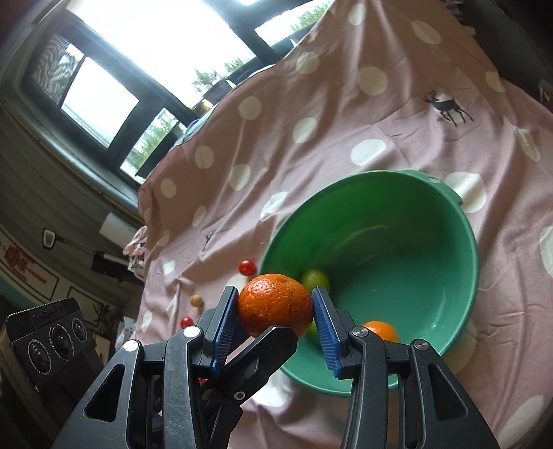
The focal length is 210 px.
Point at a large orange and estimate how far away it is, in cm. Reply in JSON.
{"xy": [271, 299], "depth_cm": 10.3}
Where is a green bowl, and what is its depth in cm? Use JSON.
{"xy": [390, 237], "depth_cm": 22.0}
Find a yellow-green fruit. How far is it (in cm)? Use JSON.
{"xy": [314, 278], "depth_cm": 23.3}
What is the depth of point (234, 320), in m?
0.10
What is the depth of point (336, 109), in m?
0.40
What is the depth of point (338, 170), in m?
0.35
